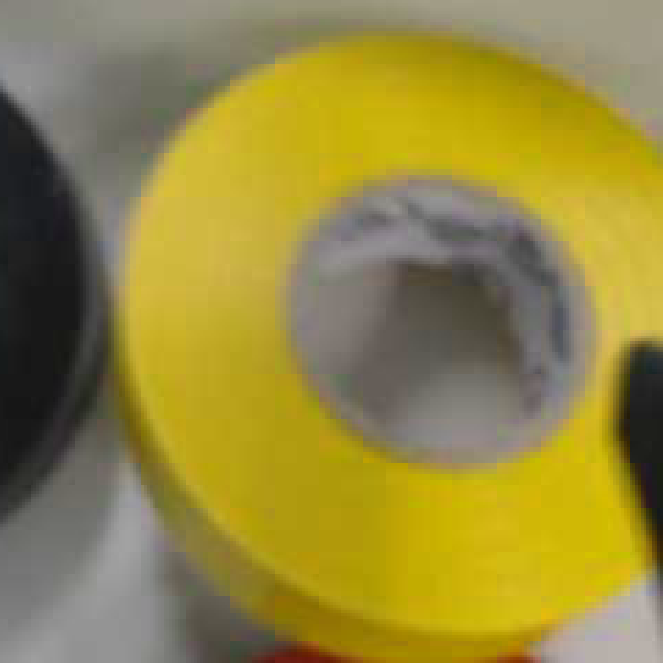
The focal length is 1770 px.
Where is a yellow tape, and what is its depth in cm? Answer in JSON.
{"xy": [375, 553], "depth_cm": 18.4}
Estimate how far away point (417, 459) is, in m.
0.187
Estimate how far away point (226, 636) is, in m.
0.226
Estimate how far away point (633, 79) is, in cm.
21.6
